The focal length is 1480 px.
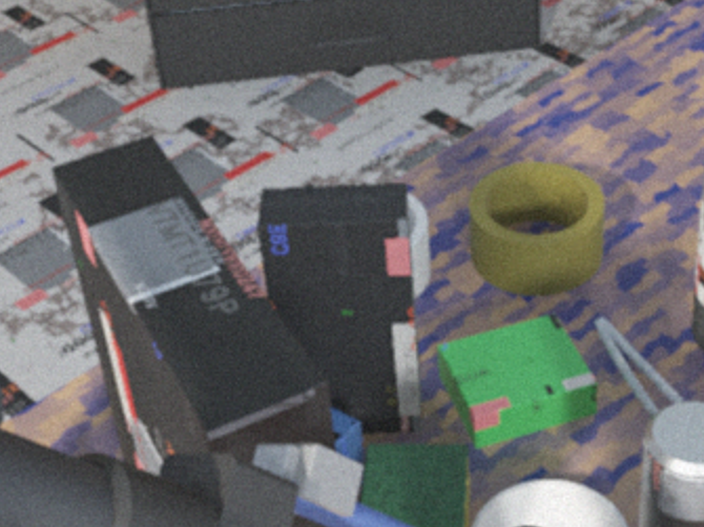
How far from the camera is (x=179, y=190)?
2.317 ft

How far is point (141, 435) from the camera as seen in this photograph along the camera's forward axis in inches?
29.88

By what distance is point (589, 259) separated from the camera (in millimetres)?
1061

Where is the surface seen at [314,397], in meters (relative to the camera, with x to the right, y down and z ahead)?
(-0.015, 0.054, 0.601)

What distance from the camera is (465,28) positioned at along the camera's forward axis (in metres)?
2.811

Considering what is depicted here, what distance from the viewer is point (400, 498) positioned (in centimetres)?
88.1

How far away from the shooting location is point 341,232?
2.839 ft

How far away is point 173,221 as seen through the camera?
0.688m

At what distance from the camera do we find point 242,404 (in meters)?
0.594

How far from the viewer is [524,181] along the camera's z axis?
1106mm
